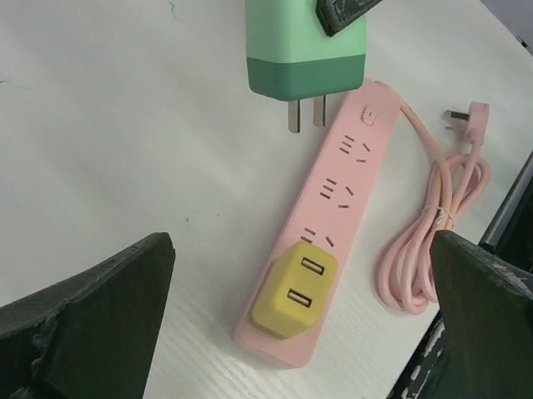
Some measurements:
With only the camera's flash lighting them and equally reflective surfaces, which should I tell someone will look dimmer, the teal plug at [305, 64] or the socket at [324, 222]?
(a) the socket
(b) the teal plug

a

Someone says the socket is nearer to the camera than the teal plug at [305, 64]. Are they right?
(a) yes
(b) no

b

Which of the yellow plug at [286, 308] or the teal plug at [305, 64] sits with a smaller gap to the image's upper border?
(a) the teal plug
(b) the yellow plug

a

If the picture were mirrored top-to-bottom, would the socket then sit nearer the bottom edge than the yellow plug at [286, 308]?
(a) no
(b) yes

b

